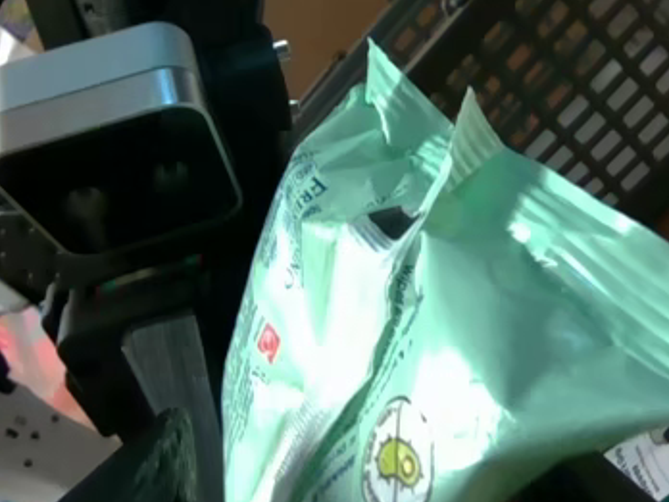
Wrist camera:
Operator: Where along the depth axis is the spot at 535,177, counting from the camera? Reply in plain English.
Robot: 81 millimeters, roughly.
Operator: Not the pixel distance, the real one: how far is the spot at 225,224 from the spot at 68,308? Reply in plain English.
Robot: Just about 51 millimeters.
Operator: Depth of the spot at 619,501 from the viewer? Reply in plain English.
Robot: 65 millimeters, roughly.
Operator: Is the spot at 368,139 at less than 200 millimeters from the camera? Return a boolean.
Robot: True
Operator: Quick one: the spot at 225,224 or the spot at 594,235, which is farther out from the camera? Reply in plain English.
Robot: The spot at 225,224, it's more distant.
